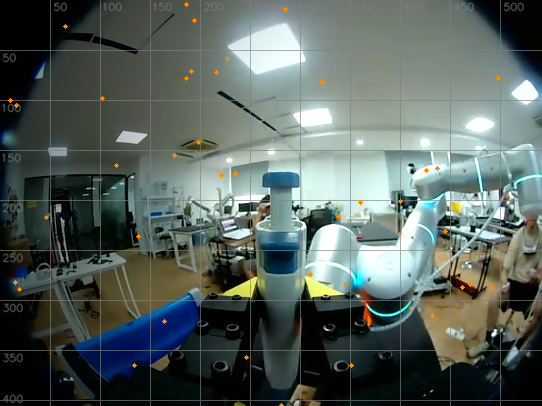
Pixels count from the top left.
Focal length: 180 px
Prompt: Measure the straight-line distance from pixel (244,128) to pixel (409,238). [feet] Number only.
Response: 11.5

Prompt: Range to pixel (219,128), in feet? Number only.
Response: 10.0

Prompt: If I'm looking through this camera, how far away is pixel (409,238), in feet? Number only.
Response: 1.1

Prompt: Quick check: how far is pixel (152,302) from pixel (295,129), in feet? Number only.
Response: 12.9

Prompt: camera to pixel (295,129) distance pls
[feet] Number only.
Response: 11.4

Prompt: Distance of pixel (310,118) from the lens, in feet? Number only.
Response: 9.2

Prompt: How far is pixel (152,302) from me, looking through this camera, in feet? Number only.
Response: 5.4

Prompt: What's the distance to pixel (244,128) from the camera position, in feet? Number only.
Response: 10.6

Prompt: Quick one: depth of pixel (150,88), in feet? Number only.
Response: 4.4

